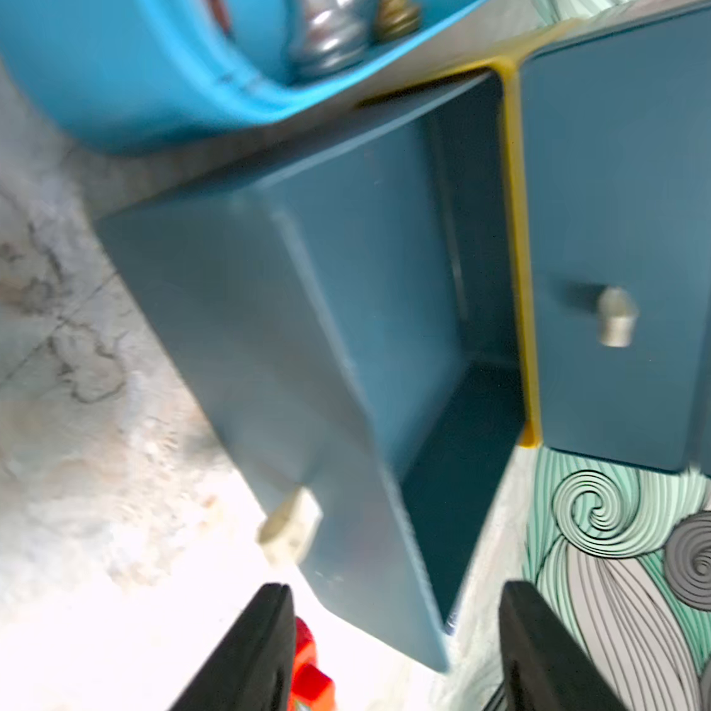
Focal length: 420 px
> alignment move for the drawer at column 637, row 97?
8.0cm right and 9.8cm up.
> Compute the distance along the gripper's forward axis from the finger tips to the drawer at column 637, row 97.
10.0cm.
